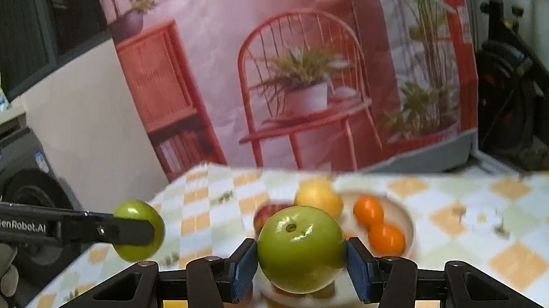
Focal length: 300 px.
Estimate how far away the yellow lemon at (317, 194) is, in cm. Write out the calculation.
Actual span ≈ 5.9 cm
Opposite edges: (299, 188), (343, 203)
Span in the image = √((343 - 299)² + (203 - 188)²) = 46 px
Distance from the camera = focal length × actual span / span in the image = 300 × 5.9 / 46 = 38.5 cm
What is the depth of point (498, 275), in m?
0.239
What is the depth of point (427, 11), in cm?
90.1
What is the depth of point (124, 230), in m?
0.176
